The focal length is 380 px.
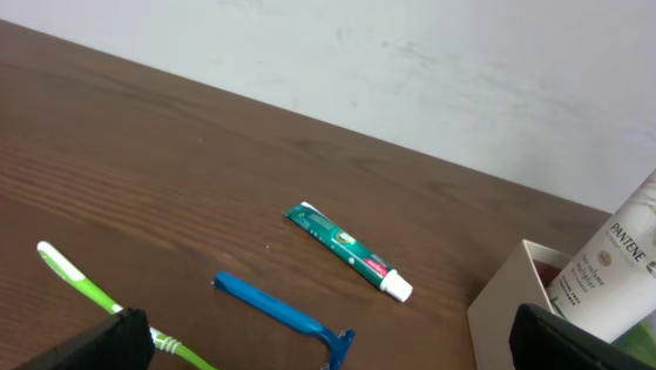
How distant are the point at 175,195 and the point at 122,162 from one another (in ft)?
0.235

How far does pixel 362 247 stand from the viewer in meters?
0.357

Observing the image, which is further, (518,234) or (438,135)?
(438,135)

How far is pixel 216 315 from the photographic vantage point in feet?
0.901

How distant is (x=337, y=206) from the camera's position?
1.432 ft

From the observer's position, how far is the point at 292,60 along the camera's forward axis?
1.877 ft

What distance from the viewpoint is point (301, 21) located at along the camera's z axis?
1.779ft

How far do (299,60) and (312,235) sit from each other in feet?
1.000

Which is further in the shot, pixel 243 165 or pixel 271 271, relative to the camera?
pixel 243 165

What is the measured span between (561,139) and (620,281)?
0.424m

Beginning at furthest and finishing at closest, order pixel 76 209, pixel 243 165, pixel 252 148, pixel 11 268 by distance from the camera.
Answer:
pixel 252 148
pixel 243 165
pixel 76 209
pixel 11 268

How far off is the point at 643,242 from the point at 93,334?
0.290 metres

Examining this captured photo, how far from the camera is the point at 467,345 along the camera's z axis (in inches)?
12.71

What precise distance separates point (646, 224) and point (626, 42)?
41.6cm

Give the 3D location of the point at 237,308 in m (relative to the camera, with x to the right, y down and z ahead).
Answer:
(-0.069, 0.093, 0.286)

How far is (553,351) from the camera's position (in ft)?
0.256

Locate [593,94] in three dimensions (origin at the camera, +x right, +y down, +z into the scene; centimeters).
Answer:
(38.9, -13.2, 56.1)

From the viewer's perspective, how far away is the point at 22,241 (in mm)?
276

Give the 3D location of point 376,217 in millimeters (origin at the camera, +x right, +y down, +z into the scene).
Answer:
(55, 38, 440)

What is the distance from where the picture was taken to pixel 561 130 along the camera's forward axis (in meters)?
0.594

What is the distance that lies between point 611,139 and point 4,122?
801mm

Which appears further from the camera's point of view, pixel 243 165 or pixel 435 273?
pixel 243 165

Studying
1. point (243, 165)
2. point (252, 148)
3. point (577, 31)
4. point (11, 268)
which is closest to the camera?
point (11, 268)
